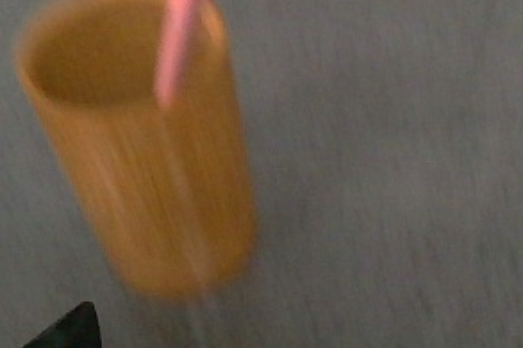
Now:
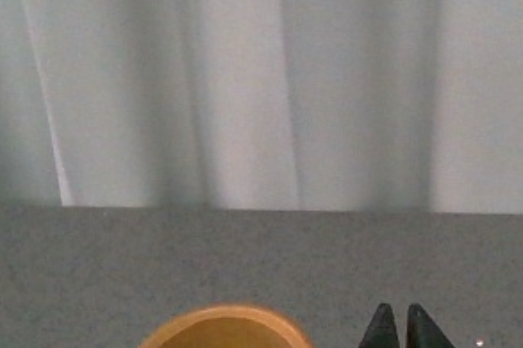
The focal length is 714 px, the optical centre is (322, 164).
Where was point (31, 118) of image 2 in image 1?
out of view
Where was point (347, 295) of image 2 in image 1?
out of view
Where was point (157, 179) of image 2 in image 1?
out of view
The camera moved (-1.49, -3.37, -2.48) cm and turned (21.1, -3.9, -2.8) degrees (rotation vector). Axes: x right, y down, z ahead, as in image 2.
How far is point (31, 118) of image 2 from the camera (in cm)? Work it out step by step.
Match in image 1: out of view, so can't triangulate
Depth by eye ~ 63.1 cm
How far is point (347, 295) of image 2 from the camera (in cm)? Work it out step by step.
Match in image 1: out of view, so can't triangulate
Depth by eye ~ 53.1 cm
